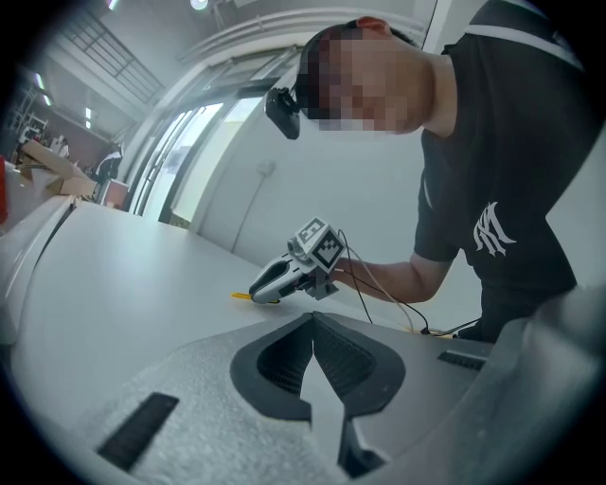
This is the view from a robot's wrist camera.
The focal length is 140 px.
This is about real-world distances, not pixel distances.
Operator: Please give distance of the spot at (286, 182) from the spot at (199, 206).
Robot: Approx. 64.1 cm
Operator: whats closer to the camera the spot at (401, 162) or the spot at (199, 206)
Robot: The spot at (401, 162)
Operator: How long would a straight line from the spot at (174, 203) to the spot at (348, 182) be?
Robot: Approx. 193.5 cm
Operator: Estimate the distance from the camera to the spot at (306, 145).
Robot: Approx. 75.9 cm
